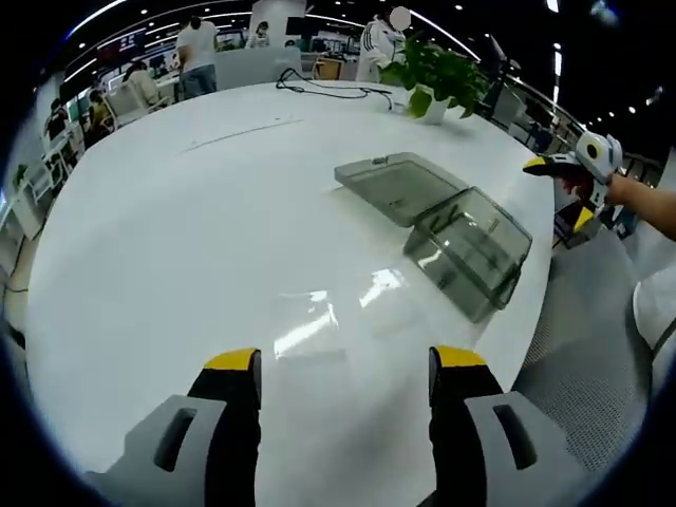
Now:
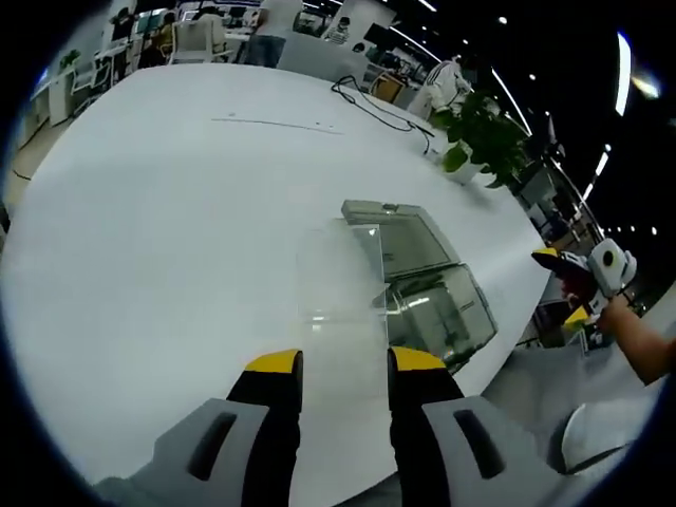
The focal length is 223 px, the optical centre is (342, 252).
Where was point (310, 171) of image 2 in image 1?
[288, 159]
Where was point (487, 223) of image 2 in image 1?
[475, 150]
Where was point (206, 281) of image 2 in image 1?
[226, 296]
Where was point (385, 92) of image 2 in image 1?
[327, 73]
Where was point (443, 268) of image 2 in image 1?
[455, 198]
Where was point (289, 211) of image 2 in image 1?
[284, 200]
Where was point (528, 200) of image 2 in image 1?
[503, 122]
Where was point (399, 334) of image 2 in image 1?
[446, 269]
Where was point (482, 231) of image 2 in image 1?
[474, 158]
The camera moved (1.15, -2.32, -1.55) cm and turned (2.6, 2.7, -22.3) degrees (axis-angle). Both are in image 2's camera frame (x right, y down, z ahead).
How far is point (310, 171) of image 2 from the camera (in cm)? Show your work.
In image 1: (288, 159)
Lens distortion: too large to triangulate
Estimated depth ~ 32.6 cm
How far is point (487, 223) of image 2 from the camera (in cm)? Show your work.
In image 1: (475, 150)
Lens distortion: too large to triangulate
Estimated depth ~ 58.2 cm
